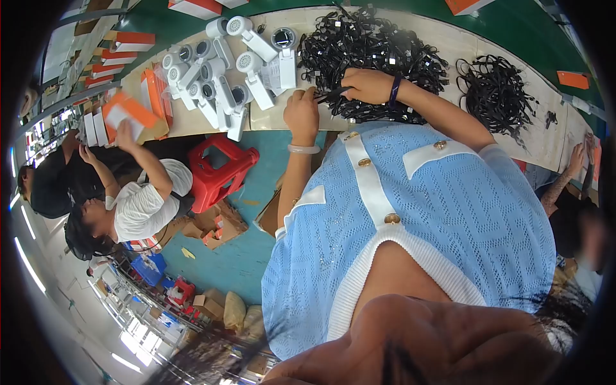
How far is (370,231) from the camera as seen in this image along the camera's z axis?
7.93 inches

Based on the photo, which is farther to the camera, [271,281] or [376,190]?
[271,281]

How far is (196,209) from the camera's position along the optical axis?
1.027m

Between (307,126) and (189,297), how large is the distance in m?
3.516

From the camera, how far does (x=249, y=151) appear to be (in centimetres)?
134.1

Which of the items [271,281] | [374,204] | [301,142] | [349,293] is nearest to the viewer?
[349,293]

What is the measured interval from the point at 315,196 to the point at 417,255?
15.2 cm

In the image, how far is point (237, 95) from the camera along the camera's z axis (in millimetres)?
444

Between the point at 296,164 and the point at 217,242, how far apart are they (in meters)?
1.626

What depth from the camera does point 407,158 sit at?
0.212m

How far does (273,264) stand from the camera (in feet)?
0.860

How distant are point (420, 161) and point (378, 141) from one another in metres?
0.071

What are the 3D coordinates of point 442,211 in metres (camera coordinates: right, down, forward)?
(0.132, 0.026, 0.169)

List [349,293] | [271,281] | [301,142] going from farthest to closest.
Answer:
[301,142]
[271,281]
[349,293]

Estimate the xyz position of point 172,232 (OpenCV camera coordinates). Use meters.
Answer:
(-1.414, 0.466, 1.586)

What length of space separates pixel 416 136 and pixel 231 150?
4.062ft

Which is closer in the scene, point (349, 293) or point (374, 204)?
point (349, 293)

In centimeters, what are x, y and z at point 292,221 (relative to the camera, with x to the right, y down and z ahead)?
(-2.9, 5.0, 27.8)

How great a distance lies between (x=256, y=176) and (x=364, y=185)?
1374 mm

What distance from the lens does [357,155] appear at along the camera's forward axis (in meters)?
0.260

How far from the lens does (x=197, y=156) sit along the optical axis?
3.343ft

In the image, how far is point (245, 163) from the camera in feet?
4.237
